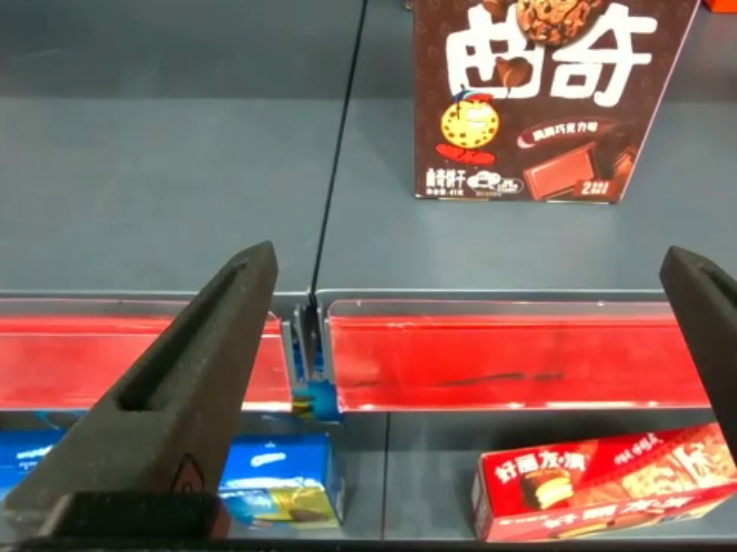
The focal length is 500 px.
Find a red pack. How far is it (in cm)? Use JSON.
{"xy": [573, 489], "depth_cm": 48.5}
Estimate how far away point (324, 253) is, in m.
0.224
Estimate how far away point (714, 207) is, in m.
0.252
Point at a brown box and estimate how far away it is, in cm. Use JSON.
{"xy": [542, 71], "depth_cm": 20.5}
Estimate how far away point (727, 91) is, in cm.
31.4
